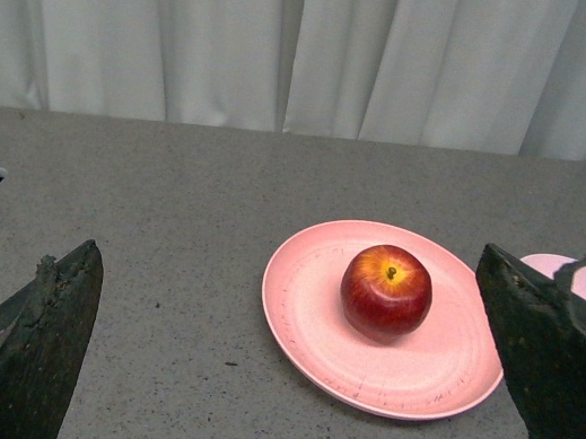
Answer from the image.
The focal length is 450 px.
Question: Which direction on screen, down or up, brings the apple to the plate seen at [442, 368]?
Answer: down

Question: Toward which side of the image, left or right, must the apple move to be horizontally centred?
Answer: left

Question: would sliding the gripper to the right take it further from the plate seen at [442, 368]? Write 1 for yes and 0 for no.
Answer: 0

